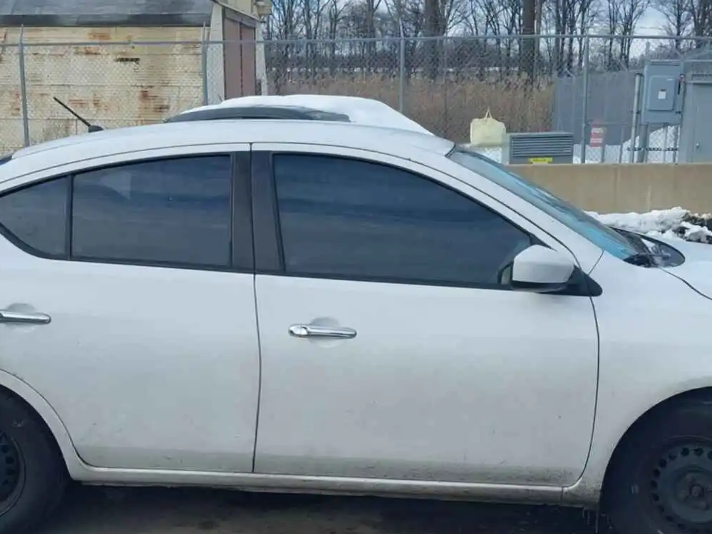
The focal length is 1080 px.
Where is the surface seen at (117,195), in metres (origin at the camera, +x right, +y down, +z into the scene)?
(-0.96, -0.29, 4.38)

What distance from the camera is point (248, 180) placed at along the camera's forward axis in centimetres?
434

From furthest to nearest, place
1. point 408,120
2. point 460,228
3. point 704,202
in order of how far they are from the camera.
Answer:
1. point 704,202
2. point 408,120
3. point 460,228

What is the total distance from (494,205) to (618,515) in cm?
129

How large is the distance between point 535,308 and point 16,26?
16006mm

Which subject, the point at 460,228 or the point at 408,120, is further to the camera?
the point at 408,120

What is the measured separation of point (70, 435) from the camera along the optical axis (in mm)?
4282

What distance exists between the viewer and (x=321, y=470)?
422cm

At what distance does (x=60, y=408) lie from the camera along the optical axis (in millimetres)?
4248

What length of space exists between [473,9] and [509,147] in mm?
39343

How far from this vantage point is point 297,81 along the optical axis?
22650 mm

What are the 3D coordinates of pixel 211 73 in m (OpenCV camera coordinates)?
(-2.39, -3.18, 18.12)

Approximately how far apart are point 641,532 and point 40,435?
2.41 meters

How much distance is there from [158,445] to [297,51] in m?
31.0

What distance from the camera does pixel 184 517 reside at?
4.78 m

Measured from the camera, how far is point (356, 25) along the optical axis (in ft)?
171

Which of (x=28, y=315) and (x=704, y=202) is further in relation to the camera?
(x=704, y=202)

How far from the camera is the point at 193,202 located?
4.34m

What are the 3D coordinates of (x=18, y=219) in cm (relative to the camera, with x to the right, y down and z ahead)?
(-136, -19, 438)

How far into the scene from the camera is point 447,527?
4.66 meters

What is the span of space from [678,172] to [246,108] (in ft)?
22.5

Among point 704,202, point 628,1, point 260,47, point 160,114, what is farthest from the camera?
point 628,1

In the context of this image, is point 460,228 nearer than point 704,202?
Yes
